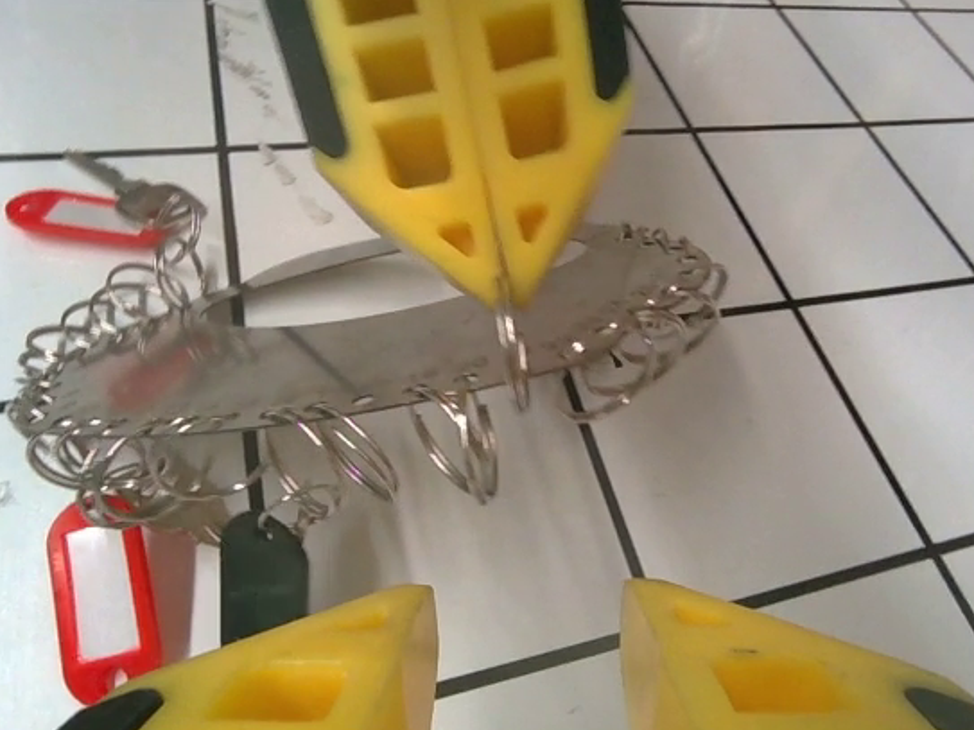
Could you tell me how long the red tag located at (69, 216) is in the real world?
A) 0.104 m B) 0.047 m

B)

